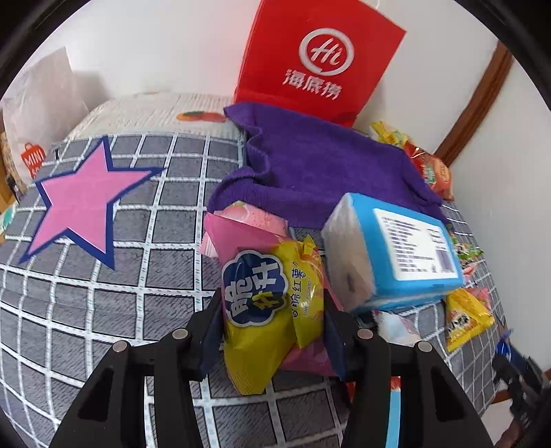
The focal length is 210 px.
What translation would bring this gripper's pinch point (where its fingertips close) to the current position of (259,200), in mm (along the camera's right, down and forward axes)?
(-9, -66, 38)

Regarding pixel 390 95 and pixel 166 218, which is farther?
pixel 390 95

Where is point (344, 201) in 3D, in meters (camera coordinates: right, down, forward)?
(0.061, -0.031, 0.166)

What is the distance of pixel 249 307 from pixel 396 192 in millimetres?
325

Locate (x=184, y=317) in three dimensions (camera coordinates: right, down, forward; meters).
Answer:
(-0.059, 0.053, 0.128)

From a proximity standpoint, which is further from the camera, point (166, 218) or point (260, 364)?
point (166, 218)

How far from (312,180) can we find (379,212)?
110 millimetres

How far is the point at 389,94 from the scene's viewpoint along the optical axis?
377 millimetres

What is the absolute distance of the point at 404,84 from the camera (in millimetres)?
346

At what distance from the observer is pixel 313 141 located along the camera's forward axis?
304mm

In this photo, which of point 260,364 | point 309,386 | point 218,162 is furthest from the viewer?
point 218,162

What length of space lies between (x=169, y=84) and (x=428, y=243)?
504mm

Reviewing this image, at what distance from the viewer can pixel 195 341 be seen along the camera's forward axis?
2.81 inches

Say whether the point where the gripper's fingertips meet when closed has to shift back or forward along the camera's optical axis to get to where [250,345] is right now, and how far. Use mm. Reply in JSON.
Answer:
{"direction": "back", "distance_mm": 38}

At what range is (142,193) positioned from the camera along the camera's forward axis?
0.173 meters

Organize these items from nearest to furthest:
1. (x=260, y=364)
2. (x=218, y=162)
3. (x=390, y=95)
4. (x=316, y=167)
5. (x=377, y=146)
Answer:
1. (x=260, y=364)
2. (x=218, y=162)
3. (x=316, y=167)
4. (x=377, y=146)
5. (x=390, y=95)

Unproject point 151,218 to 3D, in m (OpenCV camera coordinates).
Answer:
(-0.104, -0.018, 0.162)

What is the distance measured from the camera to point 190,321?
0.083 metres

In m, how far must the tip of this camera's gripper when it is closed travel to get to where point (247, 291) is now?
0.030

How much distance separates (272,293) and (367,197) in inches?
4.75

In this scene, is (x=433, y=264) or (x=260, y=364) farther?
(x=433, y=264)

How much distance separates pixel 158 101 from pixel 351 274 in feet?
1.349

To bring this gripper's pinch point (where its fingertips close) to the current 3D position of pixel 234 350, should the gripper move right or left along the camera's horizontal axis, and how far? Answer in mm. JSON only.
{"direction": "left", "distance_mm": 17}

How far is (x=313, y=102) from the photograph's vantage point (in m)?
0.298

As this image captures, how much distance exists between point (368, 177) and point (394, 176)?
0.289 ft

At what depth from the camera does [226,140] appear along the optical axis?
0.253 meters

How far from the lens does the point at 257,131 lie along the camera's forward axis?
21.2cm
